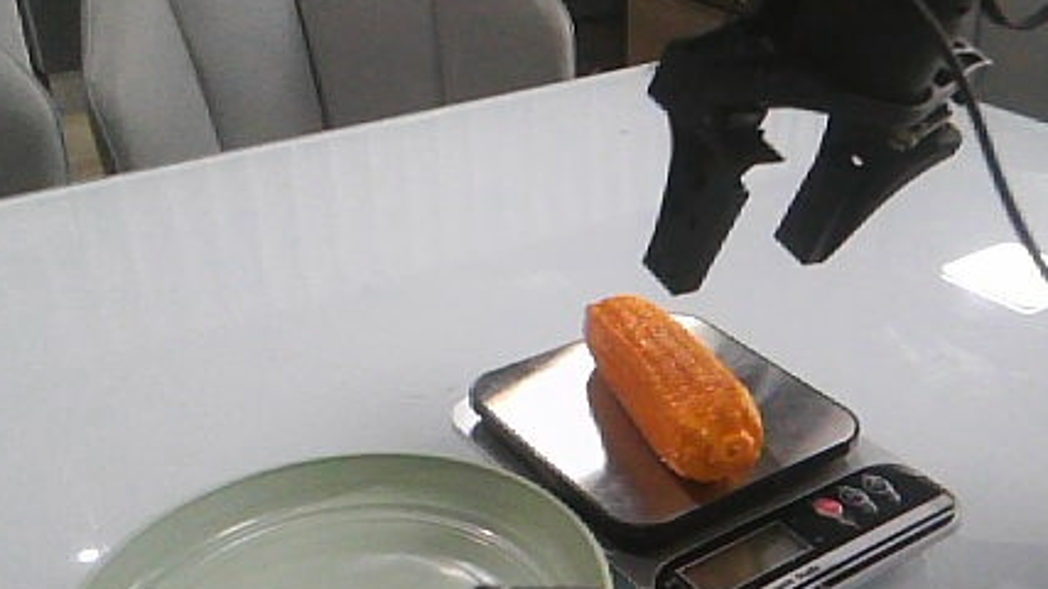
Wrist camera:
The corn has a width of 5 cm.
